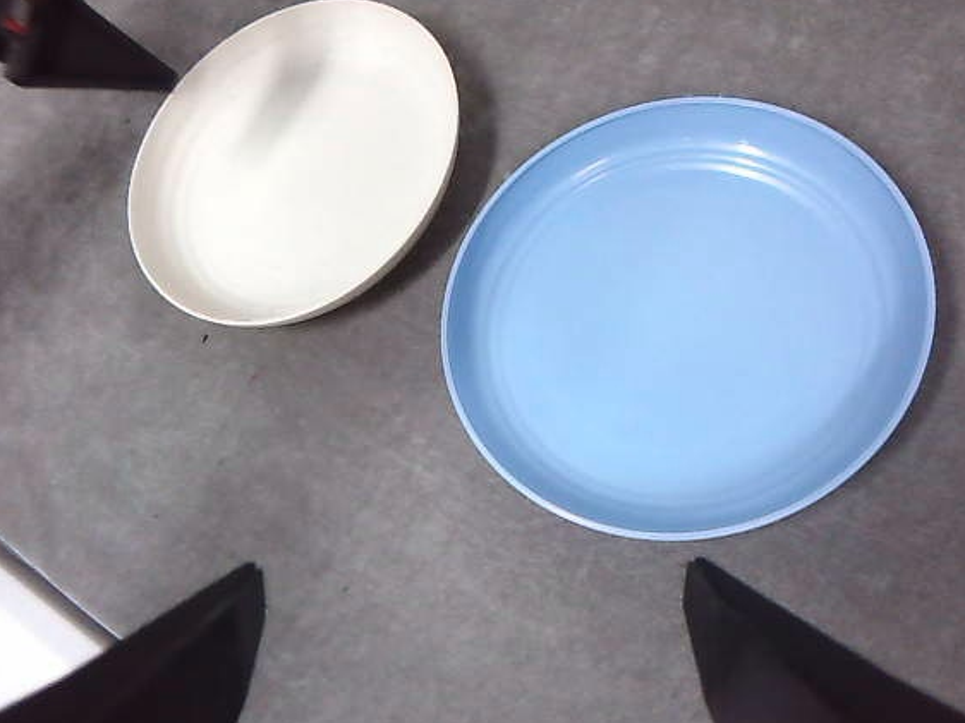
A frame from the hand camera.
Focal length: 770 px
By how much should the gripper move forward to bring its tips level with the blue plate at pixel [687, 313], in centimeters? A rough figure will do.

23 centimeters

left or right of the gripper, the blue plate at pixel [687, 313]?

right

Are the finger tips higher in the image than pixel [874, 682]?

yes

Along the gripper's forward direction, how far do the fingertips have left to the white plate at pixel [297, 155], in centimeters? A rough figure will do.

36 centimeters

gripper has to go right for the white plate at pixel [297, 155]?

no

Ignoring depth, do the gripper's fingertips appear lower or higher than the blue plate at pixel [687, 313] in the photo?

lower

